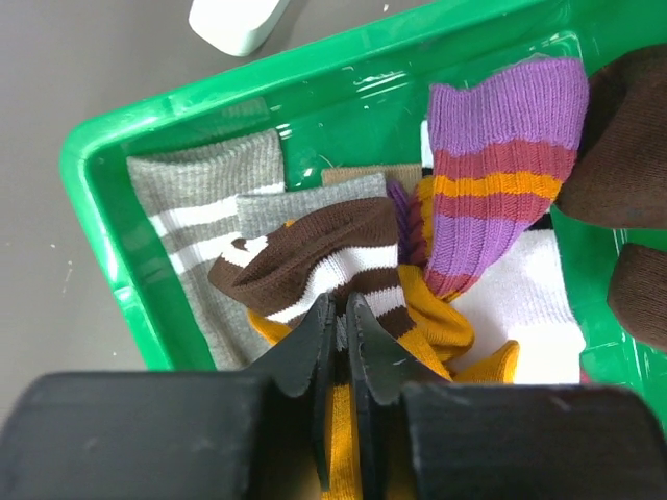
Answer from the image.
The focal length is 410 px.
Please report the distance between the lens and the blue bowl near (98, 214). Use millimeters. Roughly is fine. not in frame
How far from the camera would you say the spot at (337, 175) is in millimeters? Roughly is fine. 201 millimetres
What's the z-distance of the purple banded sock near (500, 156) from the camera in millimeters? Roughly is fine. 158 millimetres
What's the depth to the brown-and-white striped sock near (314, 251) in millimeters? Roughly is fine. 140 millimetres
What's the camera depth reading for the green tray near (105, 177) in millimeters? Roughly is fine. 158 millimetres
What's the distance to the spot at (226, 108) from the camera position in millimeters? Roughly is fine. 149 millimetres
